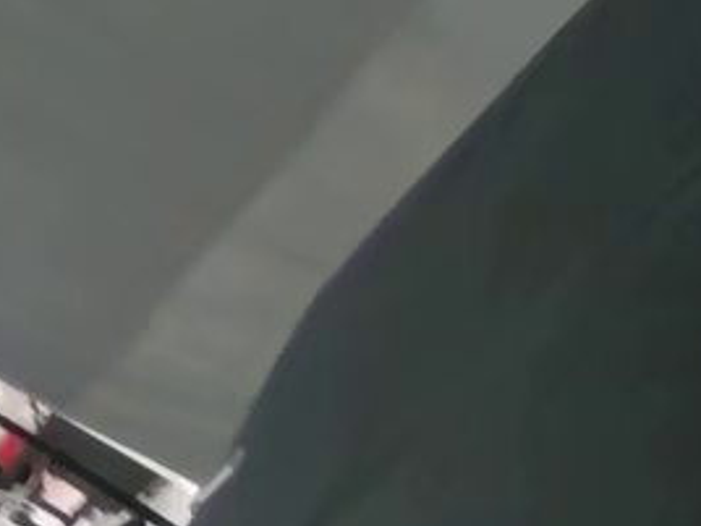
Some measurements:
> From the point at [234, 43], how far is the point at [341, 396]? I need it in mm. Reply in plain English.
The distance of the point at [234, 43] from the point at [341, 396] is about 1324 millimetres.
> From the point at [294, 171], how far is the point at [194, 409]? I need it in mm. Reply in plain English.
The distance of the point at [294, 171] from the point at [194, 409] is about 525 millimetres.
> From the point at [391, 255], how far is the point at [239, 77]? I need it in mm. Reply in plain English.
The distance of the point at [391, 255] from the point at [239, 77] is about 1222 millimetres.
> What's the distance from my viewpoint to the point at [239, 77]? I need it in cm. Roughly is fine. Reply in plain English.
Relative to the camera, the point at [239, 77] sits at a depth of 201 centimetres.
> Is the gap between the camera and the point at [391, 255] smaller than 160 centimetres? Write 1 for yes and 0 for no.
1
